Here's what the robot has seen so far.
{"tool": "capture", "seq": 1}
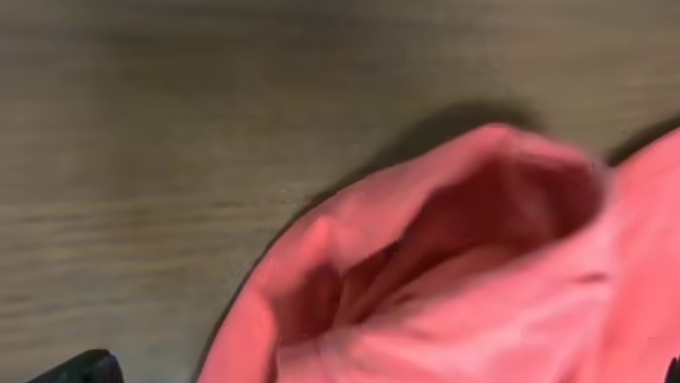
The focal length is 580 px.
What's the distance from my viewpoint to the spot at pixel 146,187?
I'd say 21.1 cm.

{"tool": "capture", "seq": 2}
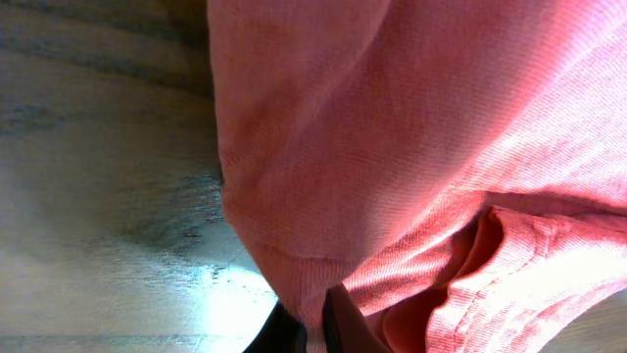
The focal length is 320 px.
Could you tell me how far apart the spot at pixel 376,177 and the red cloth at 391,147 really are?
Roughly 0.7 cm in a straight line.

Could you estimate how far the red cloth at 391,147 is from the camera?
The camera is 7.0 cm from the red cloth at 391,147.

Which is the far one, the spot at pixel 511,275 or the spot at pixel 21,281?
That would be the spot at pixel 511,275.

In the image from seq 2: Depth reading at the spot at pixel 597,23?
Looks like 7.0 cm.

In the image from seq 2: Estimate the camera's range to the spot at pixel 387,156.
I'd estimate 7.0 cm.

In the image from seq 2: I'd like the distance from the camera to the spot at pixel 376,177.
I'd say 7.2 cm.

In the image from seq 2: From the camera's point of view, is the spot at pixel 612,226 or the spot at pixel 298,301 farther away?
Probably the spot at pixel 612,226.

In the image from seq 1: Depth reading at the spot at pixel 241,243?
Somewhere near 21.4 cm.

